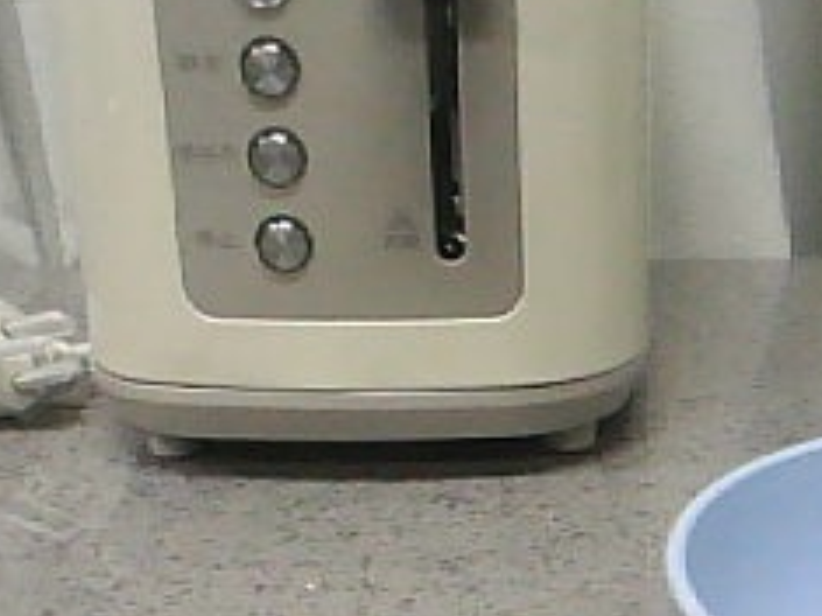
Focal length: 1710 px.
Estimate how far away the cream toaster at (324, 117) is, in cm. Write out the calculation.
True size: about 13.8 cm
Edge pixels: (75, 117), (645, 117)
Size in pixels = 645 - 75 = 570 px
Depth = focal length * true size / size in pixels = 1710 * 13.8 / 570 = 41.4 cm
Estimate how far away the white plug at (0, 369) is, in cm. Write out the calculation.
True size: about 3.3 cm
Edge pixels: (0, 302), (0, 418)
Size in pixels = 418 - 302 = 116 px
Depth = focal length * true size / size in pixels = 1710 * 3.3 / 116 = 48.6 cm
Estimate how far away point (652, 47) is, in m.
0.655
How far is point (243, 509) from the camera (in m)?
0.431
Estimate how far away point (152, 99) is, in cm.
40.7
